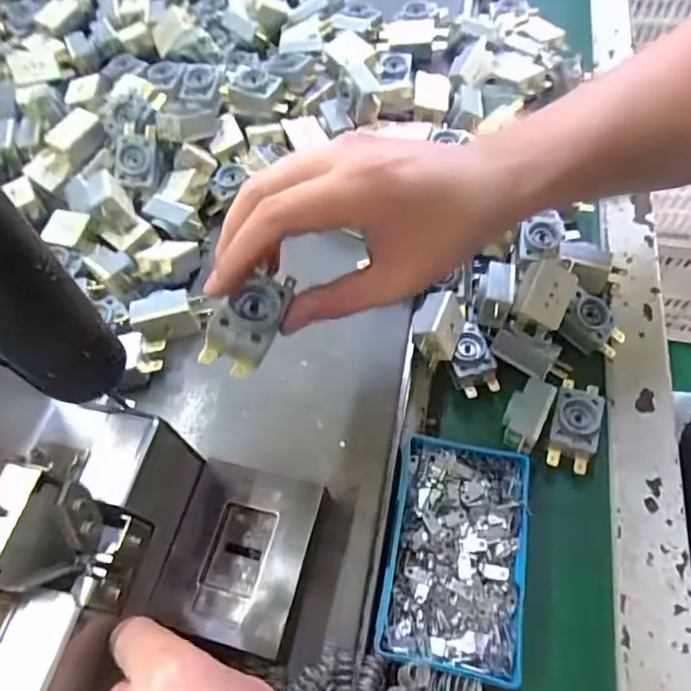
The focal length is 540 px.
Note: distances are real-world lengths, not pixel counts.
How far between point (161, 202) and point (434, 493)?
0.886 feet

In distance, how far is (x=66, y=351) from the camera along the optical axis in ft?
0.632

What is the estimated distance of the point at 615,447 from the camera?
328mm

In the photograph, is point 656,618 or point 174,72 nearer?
point 656,618

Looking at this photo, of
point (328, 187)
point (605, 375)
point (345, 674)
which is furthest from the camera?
point (605, 375)

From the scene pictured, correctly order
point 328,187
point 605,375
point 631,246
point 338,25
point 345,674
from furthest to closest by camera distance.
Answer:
point 338,25, point 631,246, point 605,375, point 345,674, point 328,187

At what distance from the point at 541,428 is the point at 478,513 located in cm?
6.2

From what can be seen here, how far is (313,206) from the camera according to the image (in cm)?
20.9

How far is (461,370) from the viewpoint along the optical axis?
34.6 cm

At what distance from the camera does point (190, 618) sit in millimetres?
251

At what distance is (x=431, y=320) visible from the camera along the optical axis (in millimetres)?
328

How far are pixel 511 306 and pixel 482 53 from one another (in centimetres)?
24.9

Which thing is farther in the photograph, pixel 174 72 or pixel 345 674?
pixel 174 72

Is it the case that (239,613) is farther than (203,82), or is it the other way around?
(203,82)

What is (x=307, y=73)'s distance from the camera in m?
0.421

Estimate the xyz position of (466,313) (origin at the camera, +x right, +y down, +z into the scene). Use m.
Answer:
(0.085, -0.023, 0.379)

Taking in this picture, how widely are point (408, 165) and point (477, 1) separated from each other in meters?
0.485

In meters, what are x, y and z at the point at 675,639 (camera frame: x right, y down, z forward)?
(0.168, 0.150, 0.276)

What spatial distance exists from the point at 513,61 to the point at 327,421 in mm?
382

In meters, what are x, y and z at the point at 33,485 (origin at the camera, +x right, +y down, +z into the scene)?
(-0.118, 0.053, 0.205)

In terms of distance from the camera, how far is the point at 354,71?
394mm

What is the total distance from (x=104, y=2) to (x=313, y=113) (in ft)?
0.930

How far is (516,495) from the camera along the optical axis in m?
0.301
